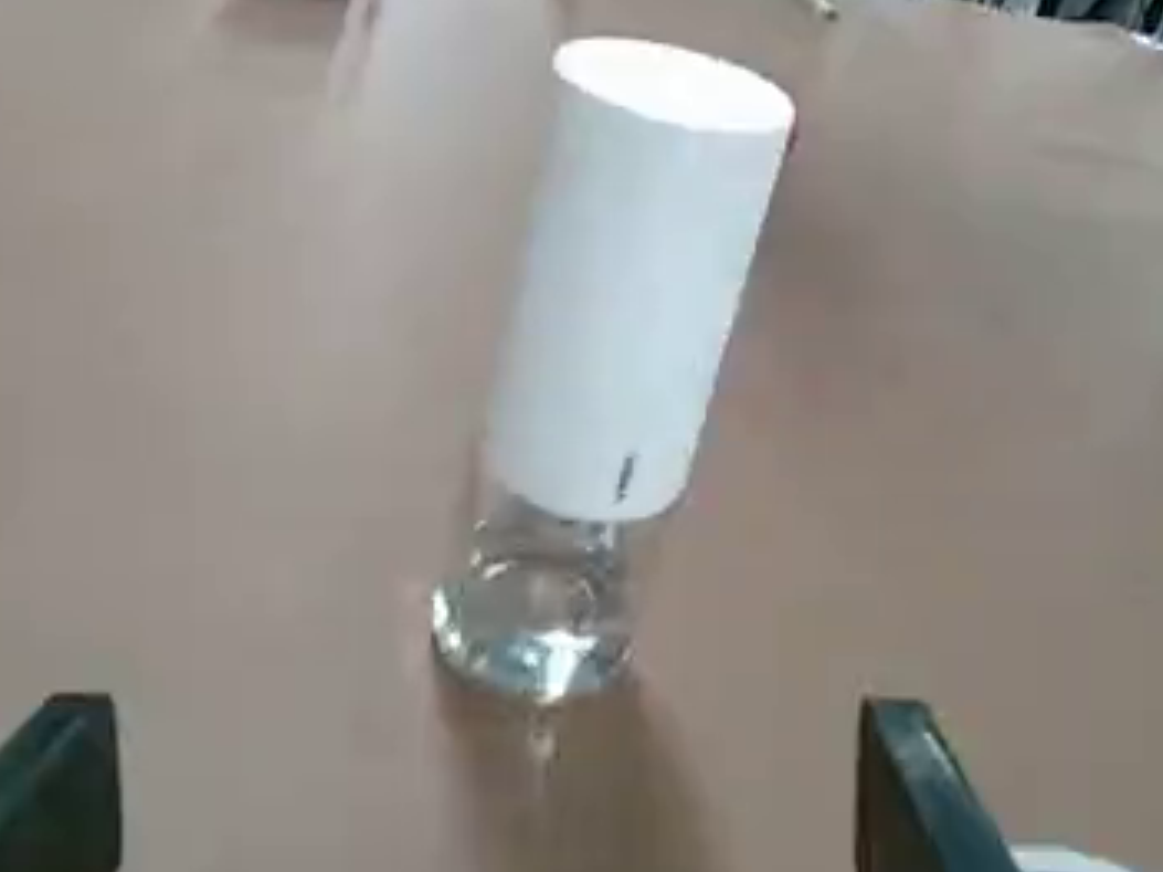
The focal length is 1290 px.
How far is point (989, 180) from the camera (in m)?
0.909
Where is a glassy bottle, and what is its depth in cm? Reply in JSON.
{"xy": [538, 608], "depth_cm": 35.7}
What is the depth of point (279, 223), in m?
0.612
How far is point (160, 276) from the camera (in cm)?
54.7
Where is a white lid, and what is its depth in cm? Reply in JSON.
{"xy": [634, 286], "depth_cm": 31.2}
